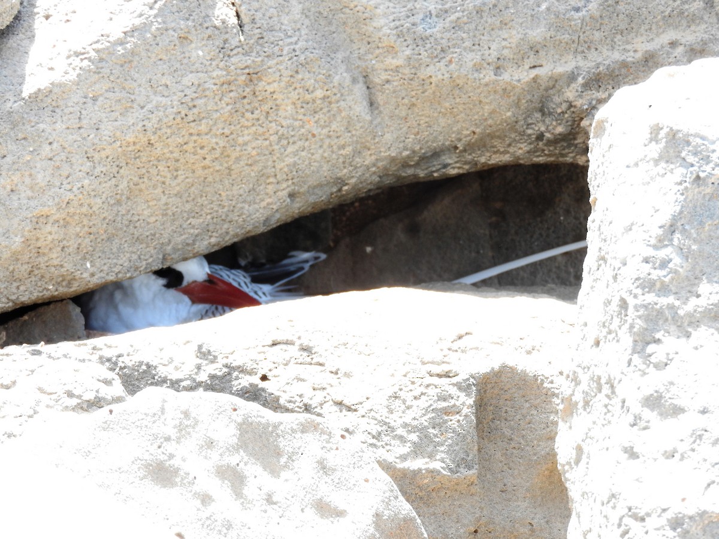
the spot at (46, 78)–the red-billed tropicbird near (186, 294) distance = 20.4 centimetres
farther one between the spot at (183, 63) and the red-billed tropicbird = the red-billed tropicbird
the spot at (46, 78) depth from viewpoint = 74.8 centimetres
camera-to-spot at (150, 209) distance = 77.8 centimetres
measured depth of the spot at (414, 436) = 69.4 centimetres
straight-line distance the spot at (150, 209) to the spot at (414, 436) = 23.6 centimetres
